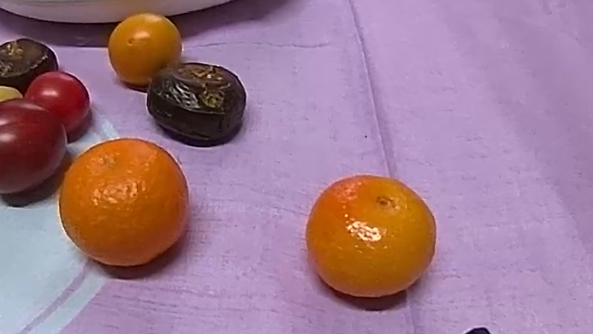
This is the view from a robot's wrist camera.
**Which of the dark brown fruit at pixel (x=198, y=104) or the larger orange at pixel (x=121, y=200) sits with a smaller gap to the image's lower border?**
the larger orange

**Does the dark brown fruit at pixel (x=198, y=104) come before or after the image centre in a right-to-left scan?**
after

